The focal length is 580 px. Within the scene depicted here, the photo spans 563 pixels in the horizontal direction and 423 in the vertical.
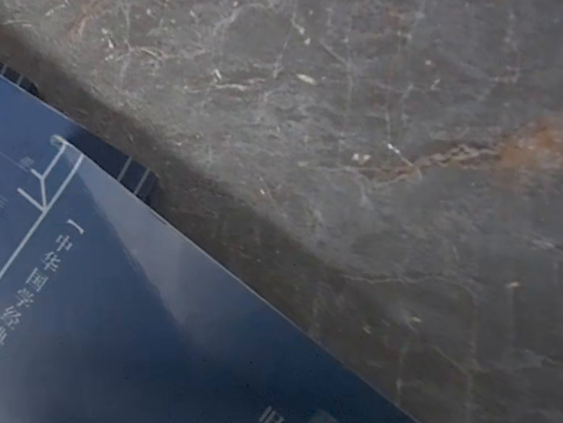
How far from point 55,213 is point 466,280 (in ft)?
0.323

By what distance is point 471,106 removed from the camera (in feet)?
0.533

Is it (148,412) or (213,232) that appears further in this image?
(213,232)

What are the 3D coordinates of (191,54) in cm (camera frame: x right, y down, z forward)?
(-2.7, -4.1, 16.6)

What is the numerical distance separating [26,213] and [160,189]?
1.55 inches

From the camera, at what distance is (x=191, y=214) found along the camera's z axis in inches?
6.19

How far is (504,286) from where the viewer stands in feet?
0.506

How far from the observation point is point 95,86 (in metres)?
0.164

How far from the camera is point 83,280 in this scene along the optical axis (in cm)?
13.0

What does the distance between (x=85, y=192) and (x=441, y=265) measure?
87 millimetres

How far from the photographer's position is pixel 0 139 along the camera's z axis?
13.5cm

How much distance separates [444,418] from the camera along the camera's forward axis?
5.85 inches

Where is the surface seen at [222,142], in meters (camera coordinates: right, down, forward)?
(-0.017, -0.018, 0.161)

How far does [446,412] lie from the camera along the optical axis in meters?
0.149

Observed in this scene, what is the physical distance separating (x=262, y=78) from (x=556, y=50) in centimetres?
6.8

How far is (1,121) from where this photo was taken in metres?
0.136

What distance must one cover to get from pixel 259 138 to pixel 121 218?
4.6cm

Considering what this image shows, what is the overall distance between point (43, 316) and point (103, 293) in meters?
0.015

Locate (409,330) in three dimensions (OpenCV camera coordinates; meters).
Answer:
(0.027, 0.026, 0.152)
